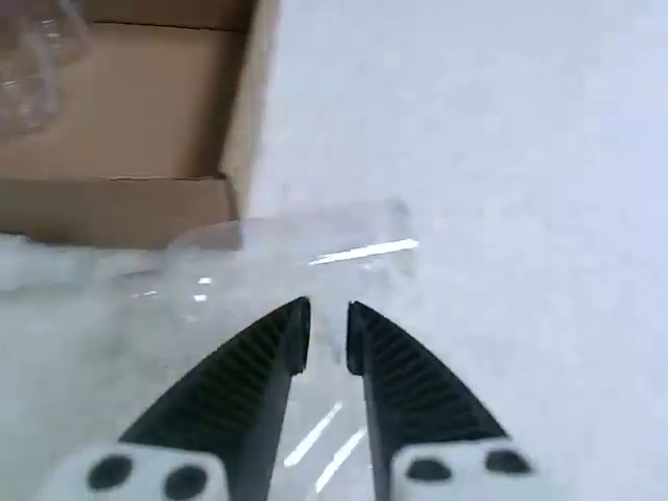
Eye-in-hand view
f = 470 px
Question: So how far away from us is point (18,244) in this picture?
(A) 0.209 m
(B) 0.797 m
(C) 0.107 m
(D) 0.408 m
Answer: (A)

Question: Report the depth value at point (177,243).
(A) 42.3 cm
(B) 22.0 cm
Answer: (B)

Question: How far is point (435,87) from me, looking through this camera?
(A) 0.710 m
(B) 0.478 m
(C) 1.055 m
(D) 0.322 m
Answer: (D)

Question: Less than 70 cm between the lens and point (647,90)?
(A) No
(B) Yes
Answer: (B)

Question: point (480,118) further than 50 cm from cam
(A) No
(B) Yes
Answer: (A)

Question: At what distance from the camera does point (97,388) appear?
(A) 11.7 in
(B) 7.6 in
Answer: (B)

